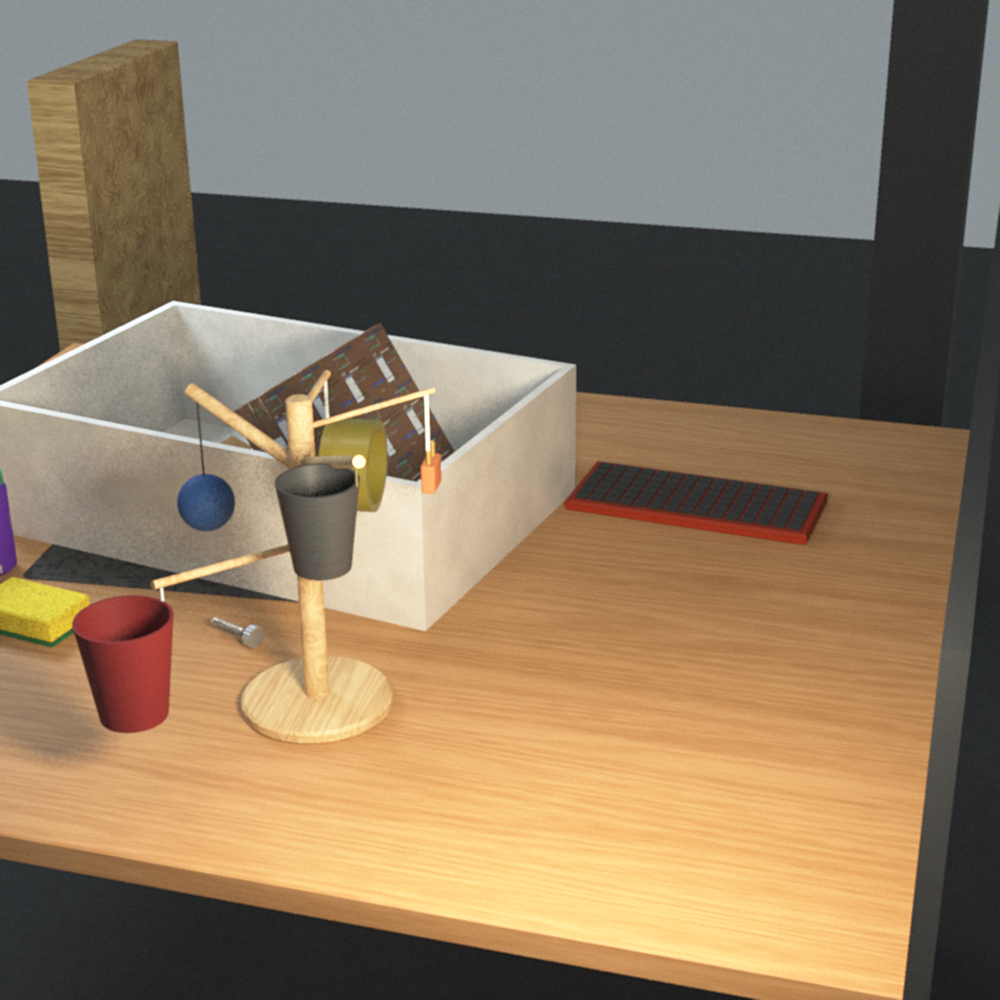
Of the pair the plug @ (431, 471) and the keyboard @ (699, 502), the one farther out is the keyboard.
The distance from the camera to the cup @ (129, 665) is 1.5 m.
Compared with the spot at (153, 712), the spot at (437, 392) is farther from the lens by 0.7 m.
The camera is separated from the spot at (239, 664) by 1.8 m.
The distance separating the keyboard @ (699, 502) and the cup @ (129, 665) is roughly 0.9 m.
